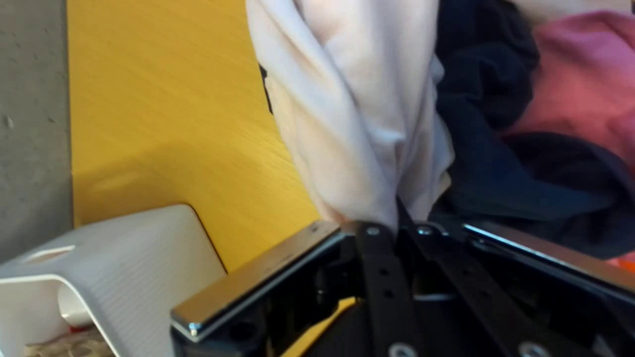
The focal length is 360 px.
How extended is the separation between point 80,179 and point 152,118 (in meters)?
0.193

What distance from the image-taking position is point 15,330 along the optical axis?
1.617ft

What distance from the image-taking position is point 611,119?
9.34 inches

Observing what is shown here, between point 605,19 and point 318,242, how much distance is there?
235mm

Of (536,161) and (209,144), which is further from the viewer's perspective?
(209,144)

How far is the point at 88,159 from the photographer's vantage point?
1.622 ft

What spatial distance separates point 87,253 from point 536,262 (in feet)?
1.314

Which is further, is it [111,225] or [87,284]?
[111,225]

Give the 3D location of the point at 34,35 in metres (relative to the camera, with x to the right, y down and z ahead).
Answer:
(-0.305, -0.155, 0.391)

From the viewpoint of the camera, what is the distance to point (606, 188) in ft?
0.741

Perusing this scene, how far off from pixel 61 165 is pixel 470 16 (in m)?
0.525

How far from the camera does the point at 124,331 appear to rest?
35.9 centimetres

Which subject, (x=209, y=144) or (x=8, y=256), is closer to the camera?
(x=209, y=144)

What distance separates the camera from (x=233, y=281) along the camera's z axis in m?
0.098

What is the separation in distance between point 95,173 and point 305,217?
1.042 feet

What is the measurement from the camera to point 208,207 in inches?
17.35

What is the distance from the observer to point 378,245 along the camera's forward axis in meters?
0.112

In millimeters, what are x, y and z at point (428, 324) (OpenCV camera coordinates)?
(26, 34, 87)

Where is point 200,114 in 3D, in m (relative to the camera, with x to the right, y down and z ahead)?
(-0.126, -0.069, 0.386)

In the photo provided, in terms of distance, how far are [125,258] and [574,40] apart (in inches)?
16.61

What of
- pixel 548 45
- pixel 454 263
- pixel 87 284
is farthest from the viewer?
pixel 87 284

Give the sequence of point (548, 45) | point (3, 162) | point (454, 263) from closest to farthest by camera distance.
point (454, 263) → point (548, 45) → point (3, 162)

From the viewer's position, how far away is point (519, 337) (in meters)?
0.072
